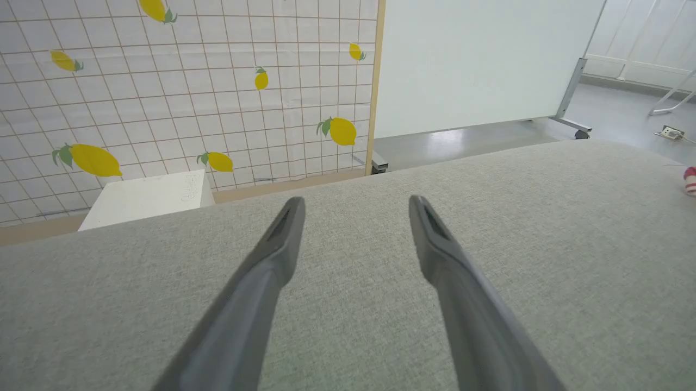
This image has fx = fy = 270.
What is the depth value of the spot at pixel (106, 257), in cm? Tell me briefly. The spot at pixel (106, 257) sits about 17.9cm away.
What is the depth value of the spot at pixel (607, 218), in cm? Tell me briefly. The spot at pixel (607, 218) sits about 21.9cm away.
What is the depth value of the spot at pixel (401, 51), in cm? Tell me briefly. The spot at pixel (401, 51) sits about 89.4cm away.
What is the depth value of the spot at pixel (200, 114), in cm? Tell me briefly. The spot at pixel (200, 114) sits about 61.7cm away.
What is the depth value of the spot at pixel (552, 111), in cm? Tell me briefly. The spot at pixel (552, 111) sits about 135.0cm away.
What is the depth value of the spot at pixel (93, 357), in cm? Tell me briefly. The spot at pixel (93, 357) sits about 12.0cm away.
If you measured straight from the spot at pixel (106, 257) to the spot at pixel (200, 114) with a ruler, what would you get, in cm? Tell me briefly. Just about 51.9cm.
